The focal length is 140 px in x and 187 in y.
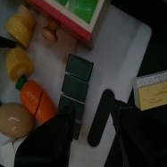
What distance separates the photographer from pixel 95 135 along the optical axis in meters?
0.24

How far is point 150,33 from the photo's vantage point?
0.23 metres

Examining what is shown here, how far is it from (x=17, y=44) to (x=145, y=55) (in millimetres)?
216

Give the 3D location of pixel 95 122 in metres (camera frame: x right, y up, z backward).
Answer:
(0.020, -0.052, -0.244)

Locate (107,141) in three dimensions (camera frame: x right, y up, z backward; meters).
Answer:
(0.042, -0.077, -0.243)

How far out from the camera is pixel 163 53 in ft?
0.76

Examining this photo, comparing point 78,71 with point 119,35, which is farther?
point 119,35

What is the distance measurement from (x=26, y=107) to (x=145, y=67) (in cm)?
20.1

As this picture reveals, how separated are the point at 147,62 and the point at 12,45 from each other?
0.22 m

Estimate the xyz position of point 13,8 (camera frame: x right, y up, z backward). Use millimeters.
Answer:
(-121, 97, -247)

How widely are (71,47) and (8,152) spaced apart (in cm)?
16.0

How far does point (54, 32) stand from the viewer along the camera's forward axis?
195mm

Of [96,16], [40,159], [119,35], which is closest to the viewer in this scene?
[40,159]

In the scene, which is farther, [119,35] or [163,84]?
[119,35]

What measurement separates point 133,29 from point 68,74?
0.406 feet

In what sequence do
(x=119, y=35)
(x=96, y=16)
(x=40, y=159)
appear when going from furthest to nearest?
(x=119, y=35)
(x=96, y=16)
(x=40, y=159)

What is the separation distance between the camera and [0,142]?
0.849 ft

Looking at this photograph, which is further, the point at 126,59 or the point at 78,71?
the point at 126,59

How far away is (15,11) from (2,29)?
0.110 ft

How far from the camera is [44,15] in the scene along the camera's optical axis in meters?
0.22

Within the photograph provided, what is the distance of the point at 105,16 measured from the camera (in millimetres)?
236

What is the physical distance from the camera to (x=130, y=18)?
0.768 feet

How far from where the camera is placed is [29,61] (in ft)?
0.77
